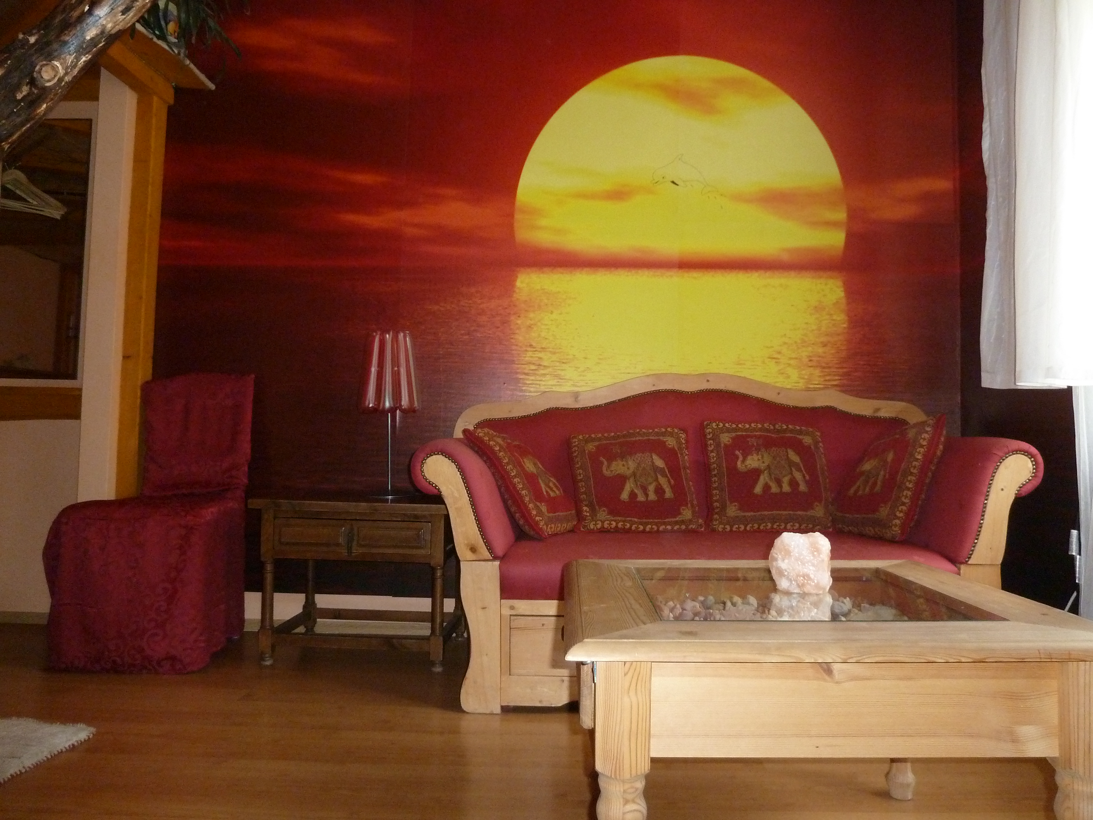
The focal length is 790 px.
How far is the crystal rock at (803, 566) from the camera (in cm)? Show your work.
Endpoints: (768, 561), (830, 561)
Actual size ≈ 11.0 cm
Size in pixels = 830 - 768 = 62 px
Depth = focal length * actual size / size in pixels = 790 * 11.0 / 62 = 140.2 cm
